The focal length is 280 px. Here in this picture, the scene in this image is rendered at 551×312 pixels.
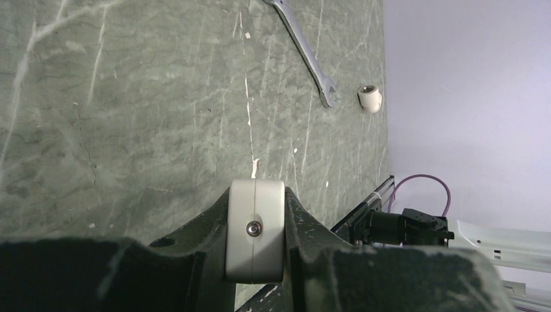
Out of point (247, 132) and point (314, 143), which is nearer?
point (247, 132)

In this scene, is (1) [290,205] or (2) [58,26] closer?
(1) [290,205]

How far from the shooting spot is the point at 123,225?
17.2cm

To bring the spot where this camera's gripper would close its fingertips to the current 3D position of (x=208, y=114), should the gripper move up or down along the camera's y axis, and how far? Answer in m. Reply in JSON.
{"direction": "up", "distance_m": 0.053}

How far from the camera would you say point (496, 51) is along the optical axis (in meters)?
0.63

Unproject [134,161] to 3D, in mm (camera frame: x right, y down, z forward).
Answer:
(-89, 2, 178)

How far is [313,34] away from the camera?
0.39 m

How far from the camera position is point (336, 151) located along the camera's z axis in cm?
45.6

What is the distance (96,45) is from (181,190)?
0.349 ft

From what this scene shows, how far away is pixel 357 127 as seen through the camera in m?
0.55

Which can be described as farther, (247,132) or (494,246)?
(494,246)

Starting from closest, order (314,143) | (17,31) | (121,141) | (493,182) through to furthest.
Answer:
(17,31)
(121,141)
(314,143)
(493,182)

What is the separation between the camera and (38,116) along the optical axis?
0.14m

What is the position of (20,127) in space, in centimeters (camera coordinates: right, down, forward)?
(-12.1, -1.5, 13.2)

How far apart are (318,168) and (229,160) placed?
182mm

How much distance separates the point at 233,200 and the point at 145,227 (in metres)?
0.11

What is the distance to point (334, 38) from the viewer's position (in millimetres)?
454

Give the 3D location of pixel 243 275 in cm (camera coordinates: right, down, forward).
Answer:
(-1.1, 4.0, 9.5)

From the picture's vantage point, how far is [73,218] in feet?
0.49

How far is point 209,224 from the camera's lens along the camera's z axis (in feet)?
0.30

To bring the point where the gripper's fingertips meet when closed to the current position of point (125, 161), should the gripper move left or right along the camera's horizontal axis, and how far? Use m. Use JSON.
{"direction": "left", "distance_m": 0.087}

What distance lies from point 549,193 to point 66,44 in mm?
864

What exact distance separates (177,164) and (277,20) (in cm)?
20.8

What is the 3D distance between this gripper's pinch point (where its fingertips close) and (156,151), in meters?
0.09

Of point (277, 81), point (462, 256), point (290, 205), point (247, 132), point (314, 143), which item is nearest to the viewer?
point (462, 256)

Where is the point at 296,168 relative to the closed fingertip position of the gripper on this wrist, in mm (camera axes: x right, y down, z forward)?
(33, -4, 199)
